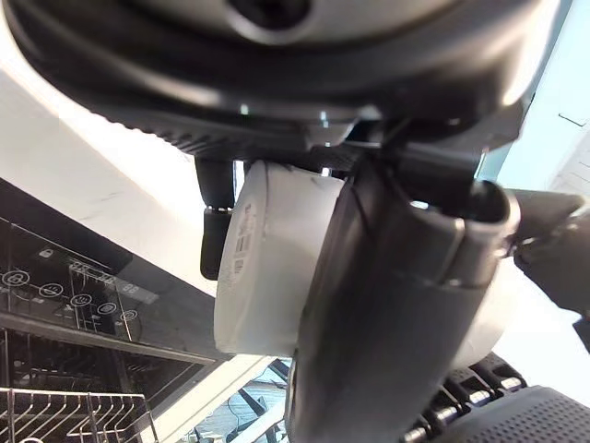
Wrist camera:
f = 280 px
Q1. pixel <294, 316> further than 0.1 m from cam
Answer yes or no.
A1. no

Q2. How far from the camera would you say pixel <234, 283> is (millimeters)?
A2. Seen from the camera, pixel <234, 283> lies at a depth of 92 mm.

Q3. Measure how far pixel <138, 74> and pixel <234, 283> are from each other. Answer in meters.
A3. As the crow flies, pixel <138, 74> to pixel <234, 283> is 0.063 m.

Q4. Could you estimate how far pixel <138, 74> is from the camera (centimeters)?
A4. Measured from the camera, pixel <138, 74> is 4.5 cm away.

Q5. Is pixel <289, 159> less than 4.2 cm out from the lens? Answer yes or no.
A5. no

